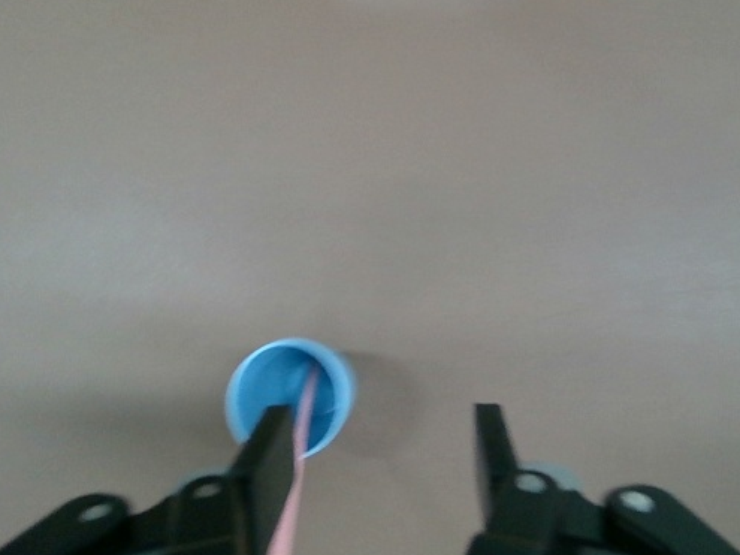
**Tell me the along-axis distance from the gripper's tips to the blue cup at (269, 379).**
26.9 centimeters

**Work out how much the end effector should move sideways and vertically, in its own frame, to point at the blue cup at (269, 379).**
left: 10.2 centimeters, then down: 9.3 centimeters

